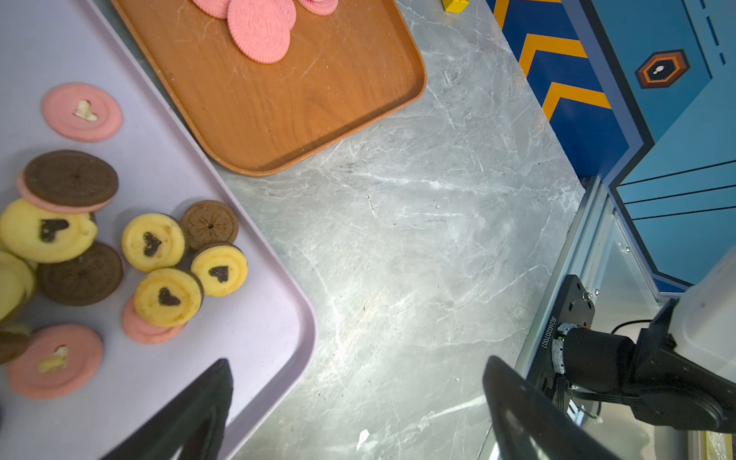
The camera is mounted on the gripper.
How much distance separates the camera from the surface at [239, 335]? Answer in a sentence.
From the look of it, the surface at [239, 335] is 0.164 metres from the camera.
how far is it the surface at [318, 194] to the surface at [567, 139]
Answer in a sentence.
As the crow flies, the surface at [318, 194] to the surface at [567, 139] is 0.487 metres.
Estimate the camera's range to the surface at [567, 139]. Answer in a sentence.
From the lens, the surface at [567, 139] is about 0.455 metres away.
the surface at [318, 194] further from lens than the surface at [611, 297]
nope
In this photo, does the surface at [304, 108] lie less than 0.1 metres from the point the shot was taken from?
nope
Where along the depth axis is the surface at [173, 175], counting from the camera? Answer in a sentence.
The distance from the camera to the surface at [173, 175] comes out to 0.158 metres.
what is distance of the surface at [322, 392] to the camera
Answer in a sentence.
From the look of it, the surface at [322, 392] is 0.185 metres from the camera.
